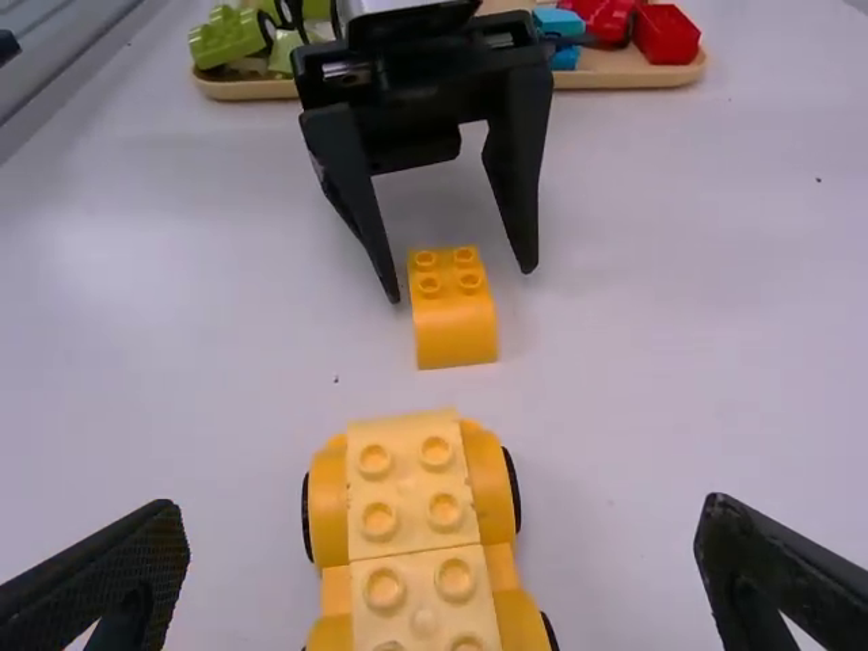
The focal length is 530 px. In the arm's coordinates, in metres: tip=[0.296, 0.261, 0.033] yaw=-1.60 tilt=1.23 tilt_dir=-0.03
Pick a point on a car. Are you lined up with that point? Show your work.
Car: at (414, 516)
Spot straight below the gripper: (440, 591)
Offset right in the picture ≈ -0.006 m
Offset up in the picture ≈ 0.018 m
Picture right, in the arm's axes = (cos(yaw), sin(yaw)) = (cos(-1.60), sin(-1.60)) = (-0.029, -1.000)
Picture up, in the arm's axes = (-sin(yaw), cos(yaw)) = (1.000, -0.029)
Move = offset right × picture right + offset up × picture up = -0.006 × (-0.029, -1.000) + 0.018 × (1.000, -0.029) = (0.018, 0.005) m
New position = tip + move = (0.296, 0.261) + (0.018, 0.005) = (0.314, 0.266) m
Distance to move = √(0.018² + 0.005²) = 0.019 m
Lined up (within 0.02 m)? 0.019 < 0.02, so yes
